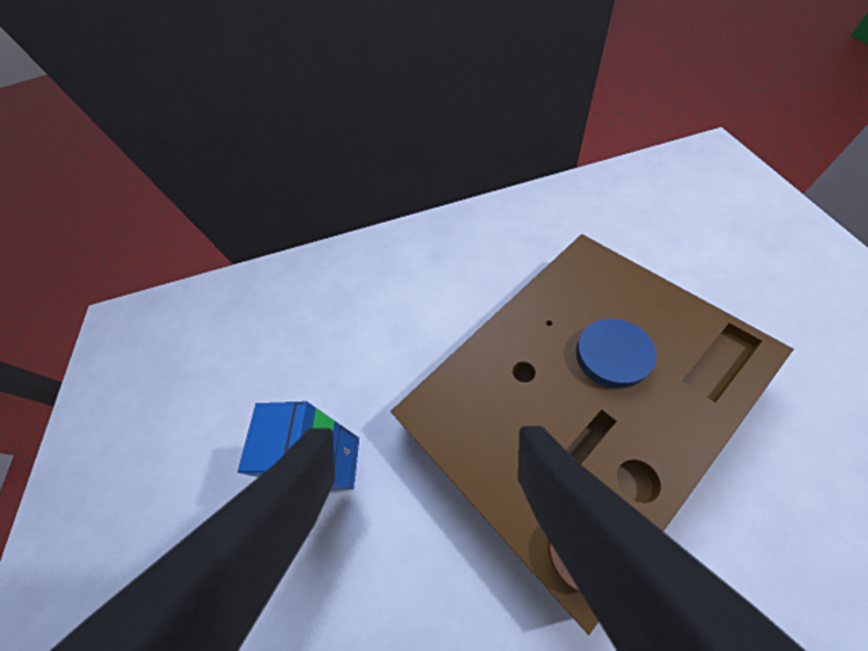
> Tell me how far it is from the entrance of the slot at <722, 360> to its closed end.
approximately 0.9 cm
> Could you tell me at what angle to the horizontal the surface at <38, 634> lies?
approximately 0 degrees
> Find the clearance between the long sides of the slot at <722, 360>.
approximately 2.0 cm
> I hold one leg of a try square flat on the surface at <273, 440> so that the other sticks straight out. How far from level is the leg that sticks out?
approximately 90 degrees
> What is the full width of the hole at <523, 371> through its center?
approximately 1.5 cm
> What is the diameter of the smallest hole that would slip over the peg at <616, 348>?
approximately 4.5 cm
